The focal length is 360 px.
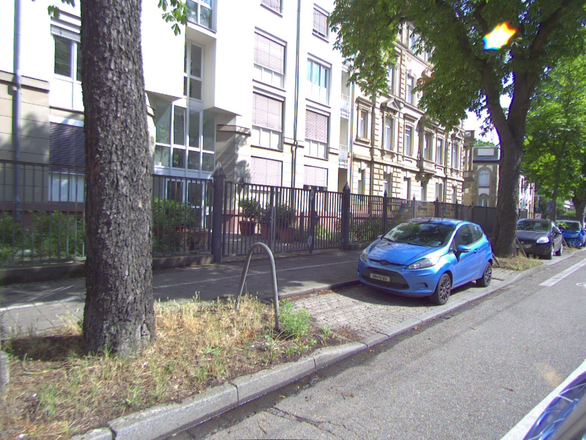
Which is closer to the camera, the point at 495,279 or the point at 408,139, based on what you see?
the point at 495,279

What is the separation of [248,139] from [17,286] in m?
12.4

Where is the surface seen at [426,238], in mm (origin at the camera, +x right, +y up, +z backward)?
(3096, -425, -8608)

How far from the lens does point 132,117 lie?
10.3 feet

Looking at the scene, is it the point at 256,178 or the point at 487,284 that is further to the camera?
the point at 256,178

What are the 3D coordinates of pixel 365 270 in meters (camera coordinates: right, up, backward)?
(1.36, -0.92, -6.95)

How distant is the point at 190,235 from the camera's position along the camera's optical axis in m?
8.87

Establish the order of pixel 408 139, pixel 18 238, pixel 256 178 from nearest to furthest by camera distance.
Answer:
pixel 18 238 < pixel 256 178 < pixel 408 139

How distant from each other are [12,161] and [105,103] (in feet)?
13.8

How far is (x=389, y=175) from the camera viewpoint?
26577mm

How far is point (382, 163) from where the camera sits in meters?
25.3

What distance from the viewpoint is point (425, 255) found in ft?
21.4

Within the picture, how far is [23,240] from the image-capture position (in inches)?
240

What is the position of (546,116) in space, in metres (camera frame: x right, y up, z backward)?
(11.77, 4.60, -17.39)

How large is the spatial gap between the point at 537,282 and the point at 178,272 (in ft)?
27.5

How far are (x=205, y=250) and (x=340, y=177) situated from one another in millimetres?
15627

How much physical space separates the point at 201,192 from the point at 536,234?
501 inches

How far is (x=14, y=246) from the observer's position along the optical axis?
6336mm

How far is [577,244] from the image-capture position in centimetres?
1854

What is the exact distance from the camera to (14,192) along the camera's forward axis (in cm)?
590

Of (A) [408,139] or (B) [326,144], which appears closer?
(B) [326,144]

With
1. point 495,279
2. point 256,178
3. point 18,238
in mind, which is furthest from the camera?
point 256,178

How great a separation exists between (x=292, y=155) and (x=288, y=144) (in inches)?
22.8
